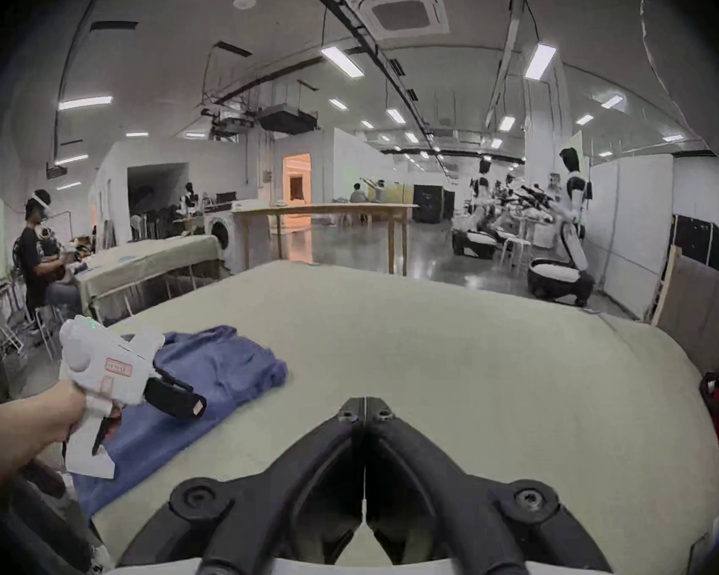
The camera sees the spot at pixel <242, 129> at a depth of 19.8 feet.
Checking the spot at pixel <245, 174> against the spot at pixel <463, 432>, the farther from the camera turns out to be the spot at pixel <245, 174>.
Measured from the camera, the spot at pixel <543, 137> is 11.8 feet away.
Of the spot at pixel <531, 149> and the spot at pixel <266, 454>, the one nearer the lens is the spot at pixel <266, 454>.
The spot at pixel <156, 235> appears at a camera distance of 16.1 feet.
